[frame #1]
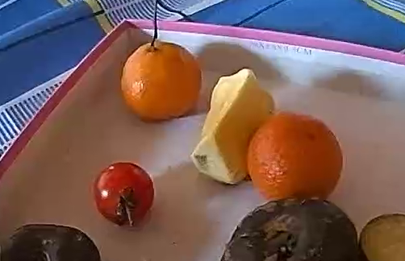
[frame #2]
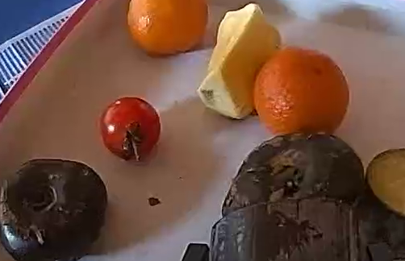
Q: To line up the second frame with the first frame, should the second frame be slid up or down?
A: down
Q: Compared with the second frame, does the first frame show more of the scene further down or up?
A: up
